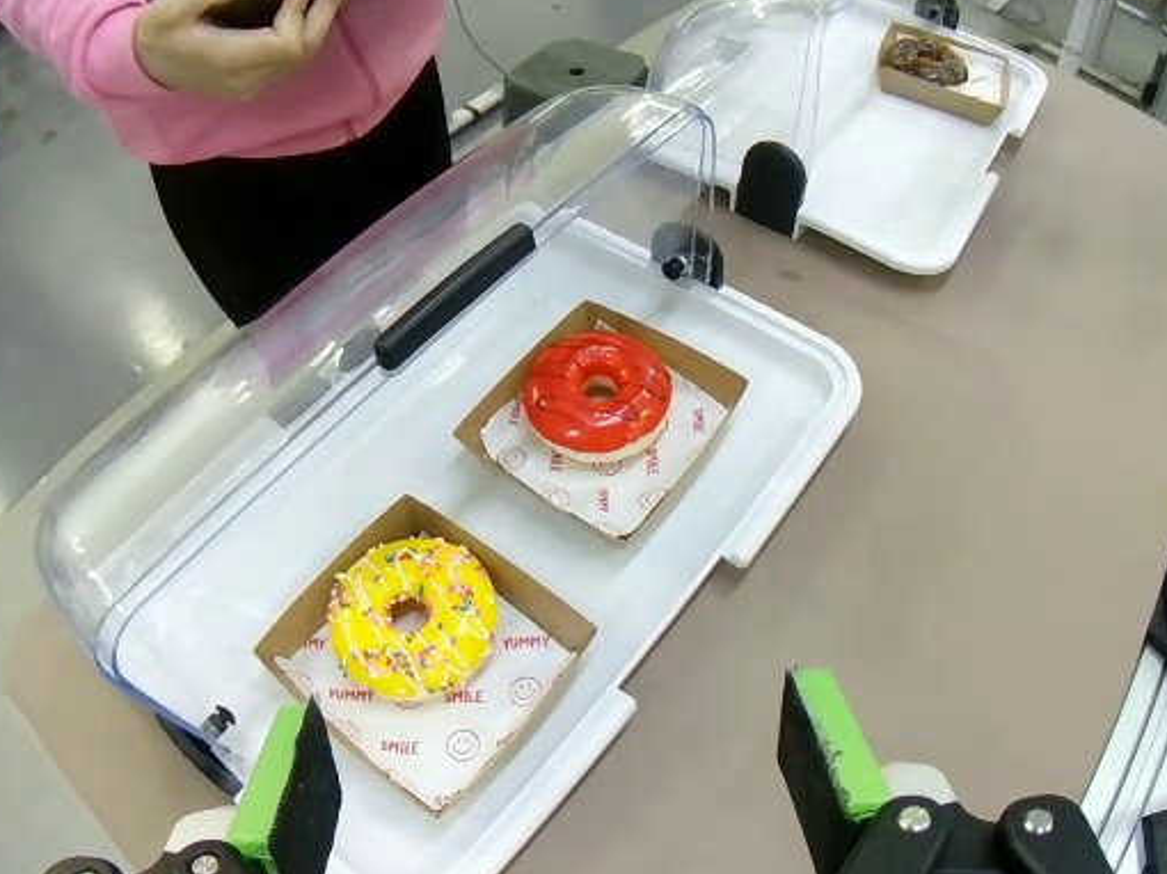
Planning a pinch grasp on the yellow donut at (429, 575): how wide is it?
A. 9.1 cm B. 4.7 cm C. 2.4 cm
A.

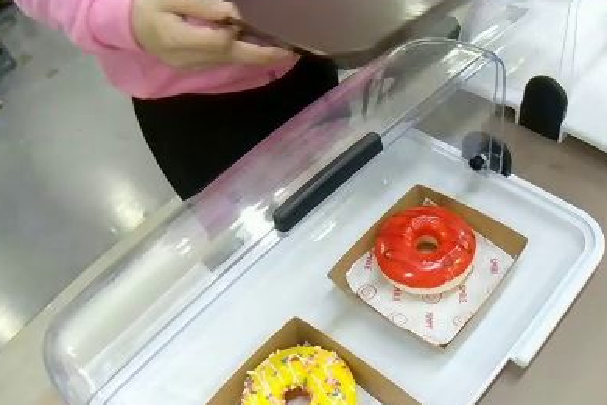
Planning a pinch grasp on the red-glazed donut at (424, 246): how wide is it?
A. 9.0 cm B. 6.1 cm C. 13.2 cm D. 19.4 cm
A.

